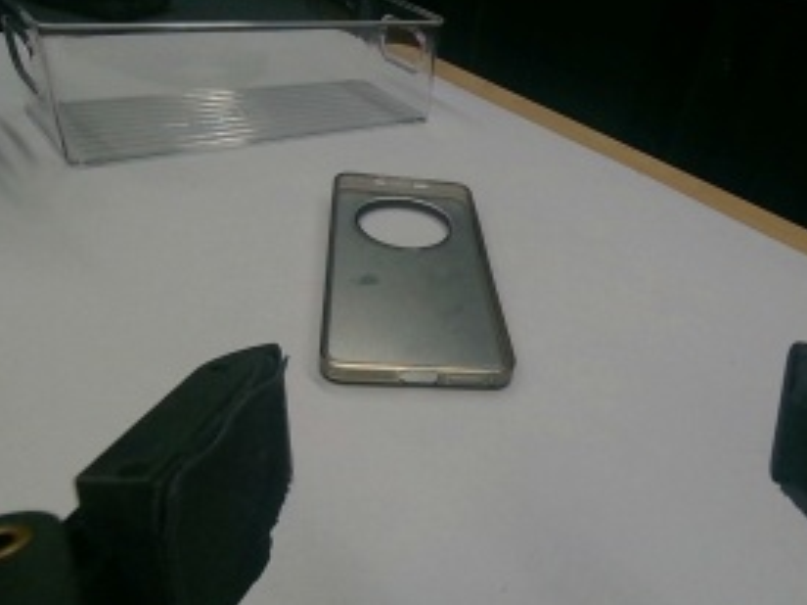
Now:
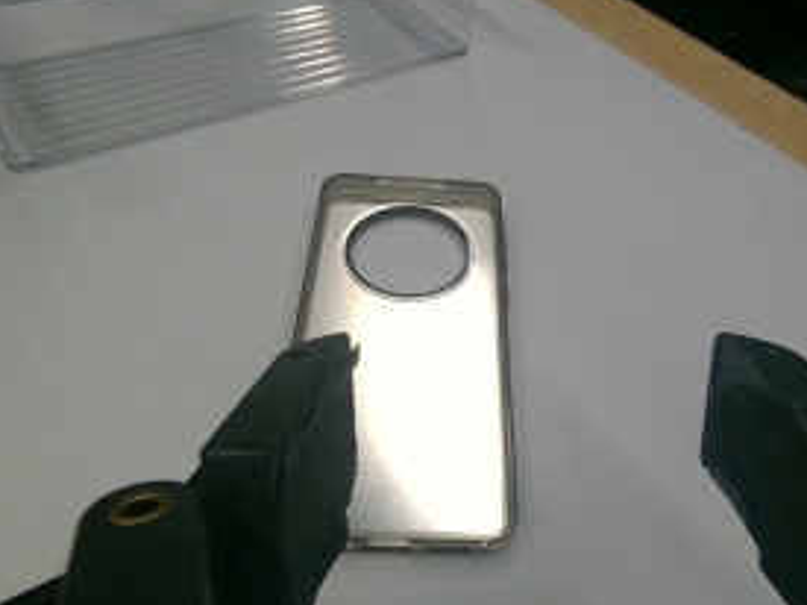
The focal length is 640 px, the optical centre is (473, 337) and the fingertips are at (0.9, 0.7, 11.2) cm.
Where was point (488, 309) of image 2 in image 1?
[470, 258]
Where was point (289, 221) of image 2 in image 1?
[307, 204]
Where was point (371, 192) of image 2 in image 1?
[371, 188]
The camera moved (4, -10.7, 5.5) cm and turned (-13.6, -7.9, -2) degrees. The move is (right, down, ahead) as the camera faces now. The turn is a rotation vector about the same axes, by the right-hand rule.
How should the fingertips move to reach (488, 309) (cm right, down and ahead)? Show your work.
Match in image 1: (470, 258)
Lens distortion: small
Corrected for the turn = (470, 258) rotated by (13.6, 7.9, 2) degrees = (567, 96)
Disparity in y = 96 − 309 = -213 px
Pixels from centre = 96 − 337 = -241 px
Depth = (focal length × move down − pixels from centre × move ahead) ÷ disparity = (640 × (-10.7) − (-241) × 5.5) ÷ (-213) = (-6848 − (-1325.5)) ÷ (-213) = -5522.5 ÷ (-213) = 25.9 cm
Right of the camera = (x − centre x) × depth ÷ focal length = (488 − 473) × 25.9 ÷ 640 = 0.6 cm
Down from the camera = (y − centre y) × depth ÷ focal length = (309 − 337) × 25.9 ÷ 640 = -1.1 cm
From the fingertips = (right, down, depth) − fingertips = (0.6, -1.1, 25.9) − (0.9, 0.7, 11.2) = (-0.3, -1.8, 14.7) cm
Between the fingers? no
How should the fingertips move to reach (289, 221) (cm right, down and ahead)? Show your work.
Match in image 1: (307, 204)
Lens distortion: small
Corrected for the turn = (307, 204) rotated by (13.6, 7.9, 2) degrees = (397, 35)
Disparity in y = 35 − 221 = -186 px
Pixels from centre = 35 − 337 = -302 px
Depth = (focal length × move down − pixels from centre × move ahead) ÷ disparity = (640 × (-10.7) − (-302) × 5.5) ÷ (-186) = (-6848 − (-1661)) ÷ (-186) = -5187 ÷ (-186) = 27.9 cm
Right of the camera = (x − centre x) × depth ÷ focal length = (289 − 473) × 27.9 ÷ 640 = -8.0 cm
Down from the camera = (y − centre y) × depth ÷ focal length = (221 − 337) × 27.9 ÷ 640 = -5.1 cm
From the fingertips = (right, down, depth) − fingertips = (-8.0, -5.1, 27.9) − (0.9, 0.7, 11.2) = (-8.9, -5.8, 16.7) cm
Between the fingers? no
